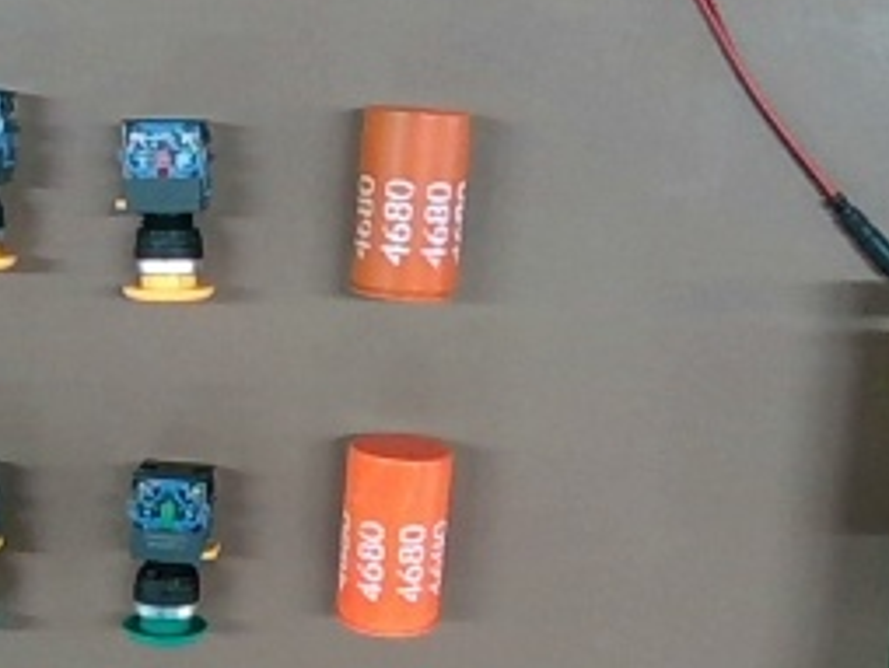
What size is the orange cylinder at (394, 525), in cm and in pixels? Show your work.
Real span ≈ 8.8 cm
Edge pixels: (386, 636), (402, 434)
Span in pixels = √((402 - 386)² + (636 - 434)²) = 203 px
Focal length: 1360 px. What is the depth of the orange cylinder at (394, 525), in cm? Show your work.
Distance = focal length · real span / span in pixels = 1360 · 8.8 / 203 = 59.0 cm
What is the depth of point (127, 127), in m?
0.573
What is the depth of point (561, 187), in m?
0.603
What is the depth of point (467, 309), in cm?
61.3
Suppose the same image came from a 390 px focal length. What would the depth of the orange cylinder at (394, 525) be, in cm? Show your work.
Distance = focal length · real span / span in pixels = 390 · 8.8 / 203 = 16.9 cm
